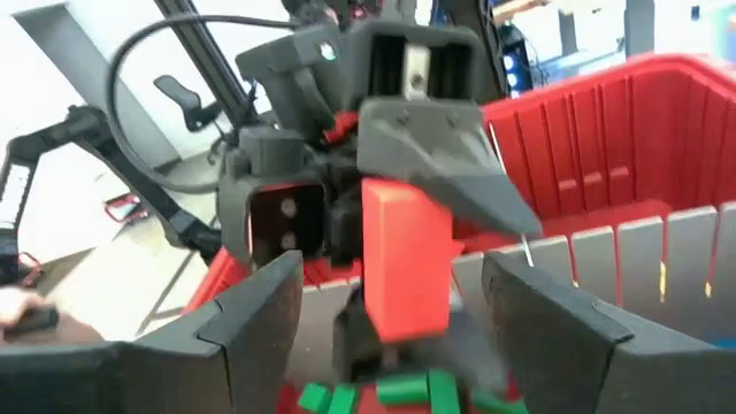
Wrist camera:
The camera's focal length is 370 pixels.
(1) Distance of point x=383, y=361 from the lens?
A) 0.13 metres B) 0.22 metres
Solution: B
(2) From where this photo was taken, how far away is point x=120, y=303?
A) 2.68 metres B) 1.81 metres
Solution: A
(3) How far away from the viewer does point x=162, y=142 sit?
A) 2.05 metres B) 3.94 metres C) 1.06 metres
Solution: B
